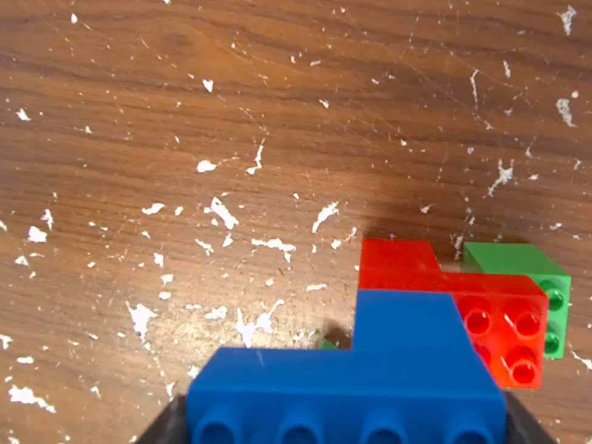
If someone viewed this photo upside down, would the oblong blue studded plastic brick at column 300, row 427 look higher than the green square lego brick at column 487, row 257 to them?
yes
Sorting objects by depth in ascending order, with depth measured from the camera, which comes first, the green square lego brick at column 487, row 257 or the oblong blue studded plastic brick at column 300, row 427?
the oblong blue studded plastic brick
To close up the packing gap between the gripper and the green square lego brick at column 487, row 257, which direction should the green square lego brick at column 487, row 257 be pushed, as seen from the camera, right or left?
left
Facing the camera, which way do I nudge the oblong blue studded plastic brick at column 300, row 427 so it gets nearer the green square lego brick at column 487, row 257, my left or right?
left
